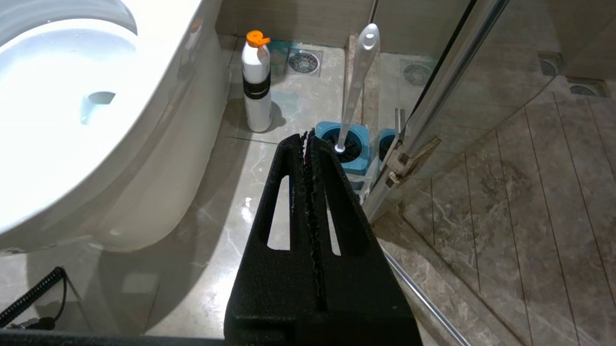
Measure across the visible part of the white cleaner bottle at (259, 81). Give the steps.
Actual span ≈ 5.6 cm
Edge pixels: (242, 81), (270, 81)
Span in pixels = 270 - 242 = 28 px
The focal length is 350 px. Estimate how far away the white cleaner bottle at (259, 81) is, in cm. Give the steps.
Depth = focal length × actual span / span in pixels = 350 × 5.6 / 28 = 70.0 cm
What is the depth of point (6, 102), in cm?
55.4
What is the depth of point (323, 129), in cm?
66.6
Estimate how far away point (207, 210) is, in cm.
77.3
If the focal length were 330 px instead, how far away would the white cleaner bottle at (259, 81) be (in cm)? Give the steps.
Depth = focal length × actual span / span in pixels = 330 × 5.6 / 28 = 66.0 cm
